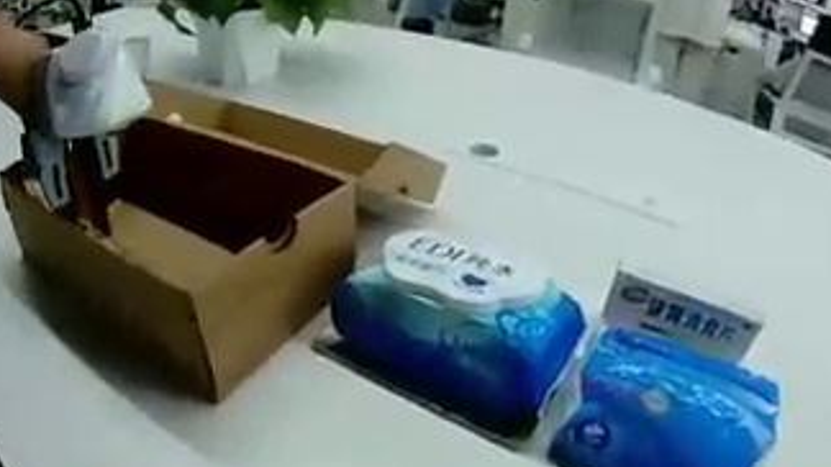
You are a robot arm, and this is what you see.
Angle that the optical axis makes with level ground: 32°
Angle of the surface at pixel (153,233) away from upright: 89°
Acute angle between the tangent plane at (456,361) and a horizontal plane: 75°
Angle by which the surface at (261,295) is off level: 90°
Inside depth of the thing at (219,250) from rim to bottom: 9 cm
